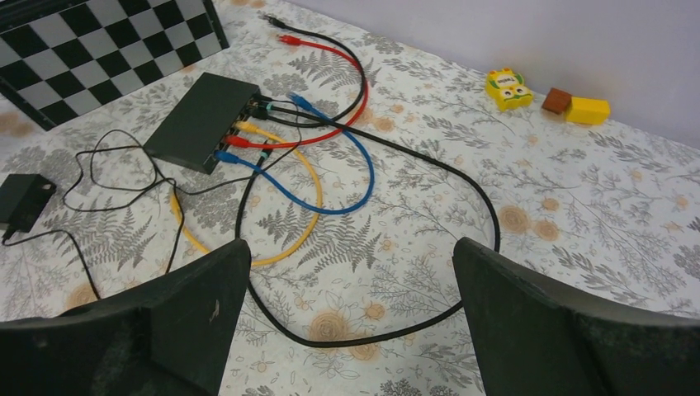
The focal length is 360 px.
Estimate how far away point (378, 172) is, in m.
0.489
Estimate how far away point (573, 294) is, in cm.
8.5
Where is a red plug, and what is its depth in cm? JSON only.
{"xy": [287, 39], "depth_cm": 61.7}
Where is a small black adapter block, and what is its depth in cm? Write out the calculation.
Position in the image: (27, 190)
Opposite edges: (28, 174), (28, 231)
Size in the image = 231 - 174 = 57 px
True size ≈ 7.5 cm
Distance = focal length * true size / size in the image = 360 * 7.5 / 57 = 47.4 cm
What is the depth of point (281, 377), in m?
0.368
